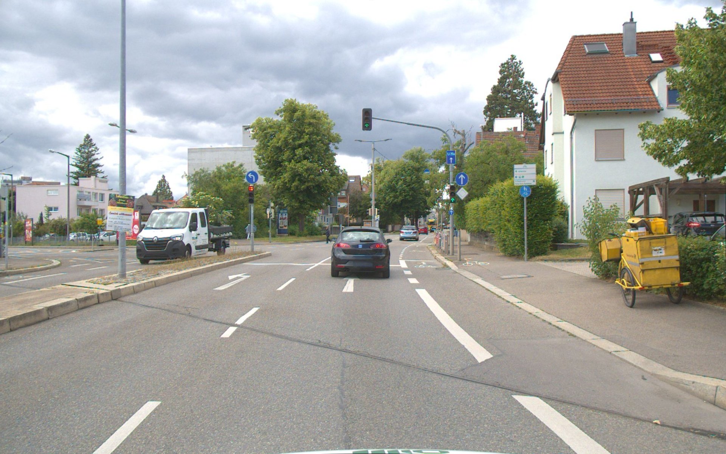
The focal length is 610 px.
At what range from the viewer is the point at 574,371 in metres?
6.70

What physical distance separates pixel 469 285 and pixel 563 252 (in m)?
9.40

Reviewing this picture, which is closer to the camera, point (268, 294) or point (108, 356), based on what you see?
point (108, 356)

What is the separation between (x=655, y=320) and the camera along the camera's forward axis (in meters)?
9.54

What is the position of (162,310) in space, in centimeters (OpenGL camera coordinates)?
(-367, -147, -1085)

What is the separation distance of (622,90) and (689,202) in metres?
5.94

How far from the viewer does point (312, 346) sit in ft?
25.6

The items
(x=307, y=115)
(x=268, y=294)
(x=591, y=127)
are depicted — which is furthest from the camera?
(x=307, y=115)

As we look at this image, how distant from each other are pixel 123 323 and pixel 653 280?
28.6 feet

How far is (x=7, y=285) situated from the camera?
57.1 ft

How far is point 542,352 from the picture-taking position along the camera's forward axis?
7.74m

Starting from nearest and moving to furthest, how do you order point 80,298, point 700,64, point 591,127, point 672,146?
point 700,64 → point 672,146 → point 80,298 → point 591,127

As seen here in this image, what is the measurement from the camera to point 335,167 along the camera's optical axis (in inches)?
2761

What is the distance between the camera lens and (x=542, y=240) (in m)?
23.4

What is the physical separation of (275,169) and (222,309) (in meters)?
58.1

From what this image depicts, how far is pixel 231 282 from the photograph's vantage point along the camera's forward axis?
53.3 feet

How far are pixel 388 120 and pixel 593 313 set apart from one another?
19560 millimetres

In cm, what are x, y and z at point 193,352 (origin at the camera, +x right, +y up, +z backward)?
(-211, -148, -734)

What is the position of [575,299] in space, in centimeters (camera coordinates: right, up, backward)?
(409, -144, -1209)

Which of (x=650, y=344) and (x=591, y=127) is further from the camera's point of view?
(x=591, y=127)

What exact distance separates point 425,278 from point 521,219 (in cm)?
729

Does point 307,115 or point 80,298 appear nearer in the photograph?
point 80,298

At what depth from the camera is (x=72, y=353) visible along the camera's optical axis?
7.18m
